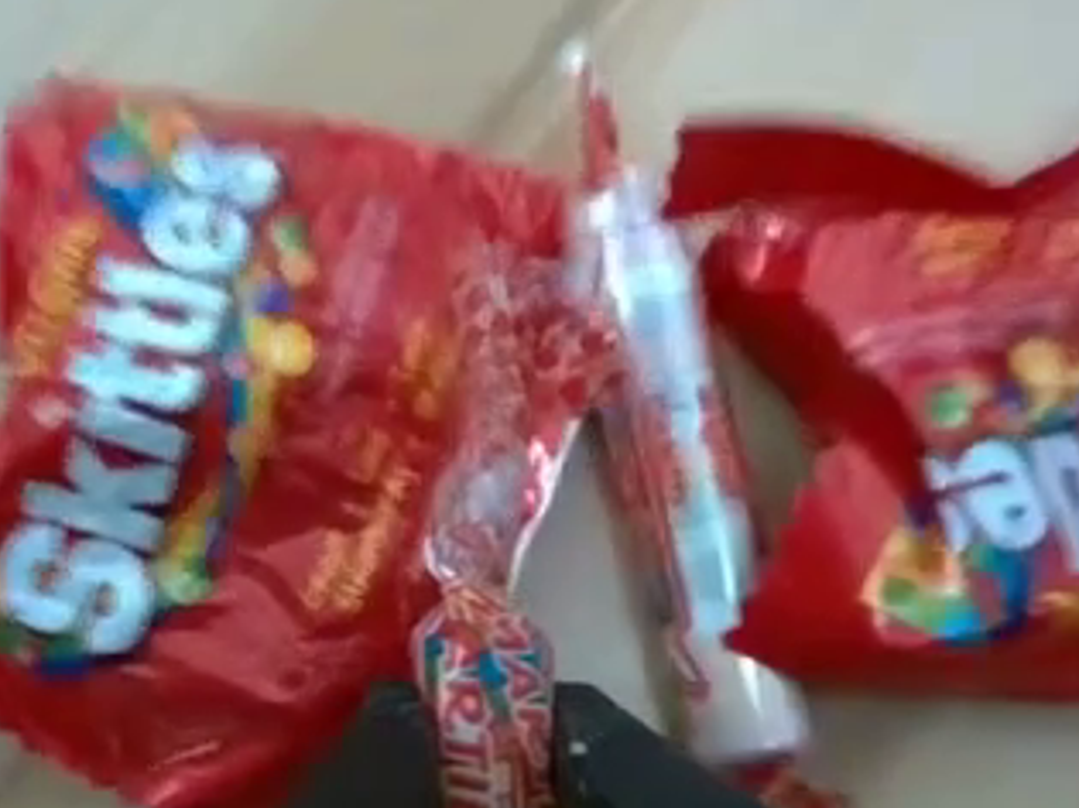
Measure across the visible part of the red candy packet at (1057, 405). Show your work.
True size ≈ 5.7 cm
Edges: (1043, 169), (1075, 695)
Size in pixels = √((1075 − 1043)² + (695 − 169)²) = 527 px
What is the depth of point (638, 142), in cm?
13.3
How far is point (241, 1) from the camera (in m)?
0.136
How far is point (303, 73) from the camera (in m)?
0.134
